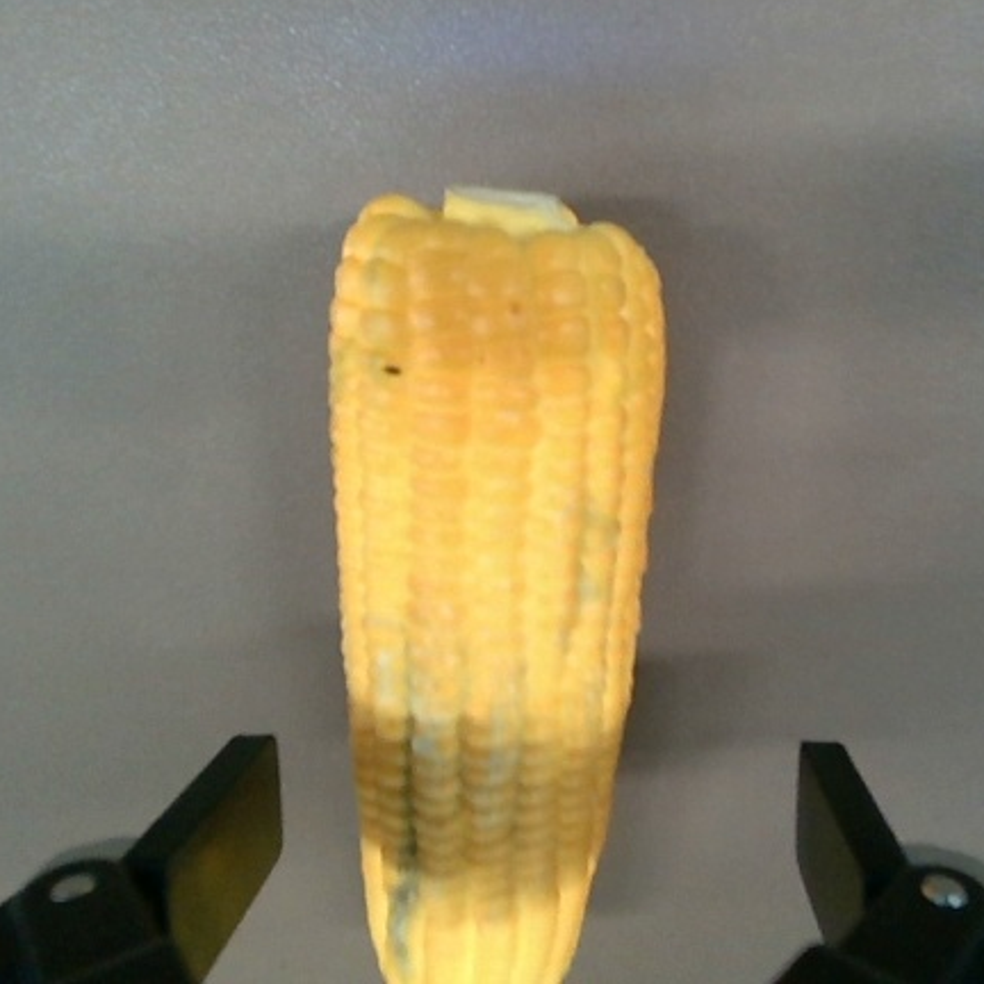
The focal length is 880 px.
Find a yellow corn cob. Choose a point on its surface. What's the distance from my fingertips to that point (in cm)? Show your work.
Where the fingertips would meet: at (547, 761), depth ~ 16.4 cm
Yellow corn cob: at (495, 322), depth ~ 10.9 cm
Ahead = object depth - fingertip depth = 10.9 - 16.4 = -5.5 cm
Right of the fingertips ~ -0.3 cm
Down from the fingertips ~ -7.4 cm
Distance = sqrt(ahead**2 + right**2 + down**2) = sqrt((-5.5)**2 + (-0.3)**2 + (-7.4)**2) = 9.2 cm
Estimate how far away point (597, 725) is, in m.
0.135
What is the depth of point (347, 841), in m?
0.192
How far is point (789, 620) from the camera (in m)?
0.174
